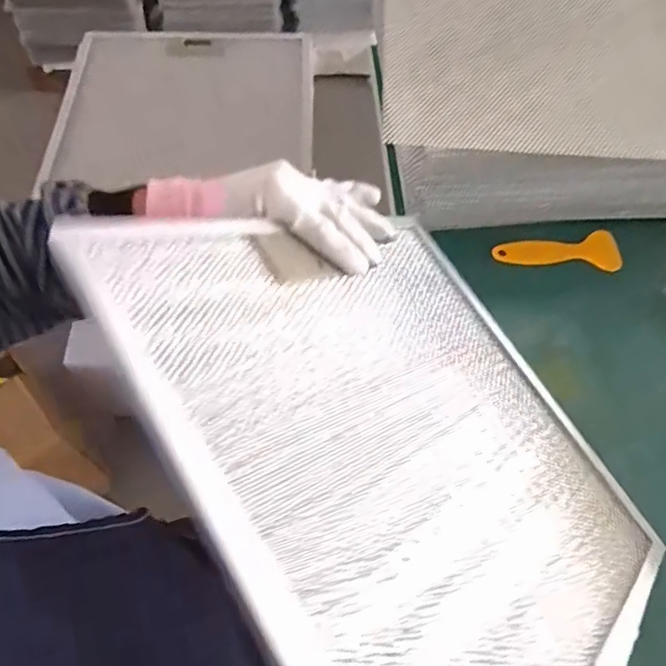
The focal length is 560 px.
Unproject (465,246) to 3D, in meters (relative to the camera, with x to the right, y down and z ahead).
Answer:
(0.143, -0.093, 0.604)

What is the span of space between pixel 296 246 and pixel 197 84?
1.996 ft

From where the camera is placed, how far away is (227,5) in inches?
64.02

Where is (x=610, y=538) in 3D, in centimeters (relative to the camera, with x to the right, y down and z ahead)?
(21.3, 15.8, 43.1)

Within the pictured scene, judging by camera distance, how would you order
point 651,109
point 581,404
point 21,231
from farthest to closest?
point 581,404, point 651,109, point 21,231

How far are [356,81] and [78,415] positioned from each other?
140.8 centimetres

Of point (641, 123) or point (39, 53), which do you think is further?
point (39, 53)

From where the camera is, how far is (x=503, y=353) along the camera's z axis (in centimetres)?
48.5

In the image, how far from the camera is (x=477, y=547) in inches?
18.91

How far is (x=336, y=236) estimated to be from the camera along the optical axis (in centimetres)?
37.9

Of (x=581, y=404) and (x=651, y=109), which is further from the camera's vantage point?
(x=581, y=404)

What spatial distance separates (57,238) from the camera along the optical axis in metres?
0.28

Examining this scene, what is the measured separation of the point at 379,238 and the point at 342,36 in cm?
166.8

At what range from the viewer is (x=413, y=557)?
0.49m

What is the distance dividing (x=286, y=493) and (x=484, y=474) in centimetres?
17.8

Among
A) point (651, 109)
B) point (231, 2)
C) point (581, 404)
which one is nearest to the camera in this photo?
point (651, 109)

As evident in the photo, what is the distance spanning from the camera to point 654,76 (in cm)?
55.5

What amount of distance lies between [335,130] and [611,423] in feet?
4.59

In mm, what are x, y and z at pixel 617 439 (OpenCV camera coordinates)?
(366, 137, 721)

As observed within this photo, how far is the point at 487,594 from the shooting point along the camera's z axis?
461mm

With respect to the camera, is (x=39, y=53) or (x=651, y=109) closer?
(x=651, y=109)

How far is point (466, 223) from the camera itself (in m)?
0.57

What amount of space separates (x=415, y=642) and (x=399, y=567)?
0.06m
